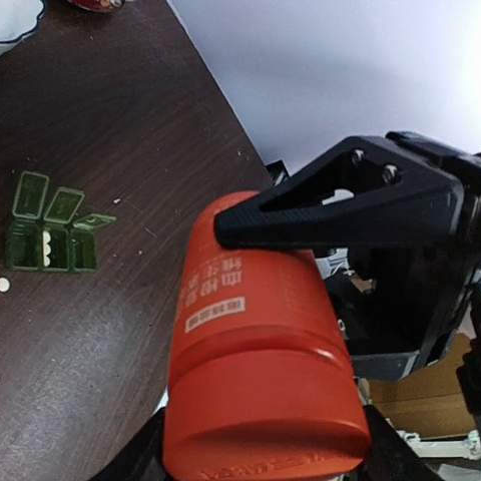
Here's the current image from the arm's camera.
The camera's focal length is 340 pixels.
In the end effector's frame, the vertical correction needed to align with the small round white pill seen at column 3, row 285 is 31 mm down.
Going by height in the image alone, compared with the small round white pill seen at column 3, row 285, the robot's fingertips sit lower.
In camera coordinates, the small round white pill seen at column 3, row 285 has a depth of 223 mm.
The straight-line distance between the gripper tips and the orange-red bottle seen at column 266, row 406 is 38 mm.
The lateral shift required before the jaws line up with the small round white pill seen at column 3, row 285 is 217 mm to the left.
